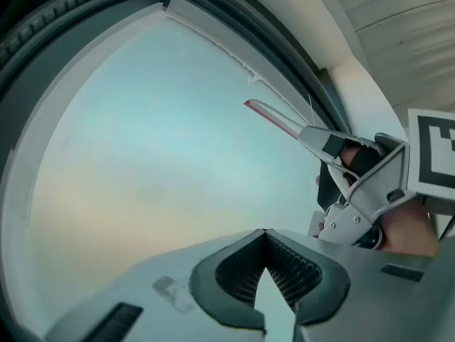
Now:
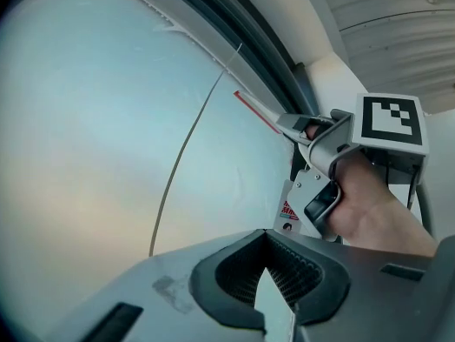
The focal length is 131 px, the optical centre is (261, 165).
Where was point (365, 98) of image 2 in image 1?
moved
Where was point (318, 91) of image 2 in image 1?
[343, 97]
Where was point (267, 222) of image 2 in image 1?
hidden
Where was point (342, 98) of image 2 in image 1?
[367, 104]
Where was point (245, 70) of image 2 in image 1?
[303, 103]
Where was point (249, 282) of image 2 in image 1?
on the gripper
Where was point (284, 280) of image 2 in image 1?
on the gripper
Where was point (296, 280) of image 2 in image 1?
on the gripper
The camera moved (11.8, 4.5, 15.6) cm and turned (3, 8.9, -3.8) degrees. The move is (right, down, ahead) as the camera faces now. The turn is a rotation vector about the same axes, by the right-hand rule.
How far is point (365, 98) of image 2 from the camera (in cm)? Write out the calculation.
Match in image 1: it moved, so can't triangulate
Depth by eye: about 9.5 cm
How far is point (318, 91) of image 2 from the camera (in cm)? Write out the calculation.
Match in image 1: (343, 97)
Lens distortion: too large to triangulate
Depth by eye: about 63.9 cm
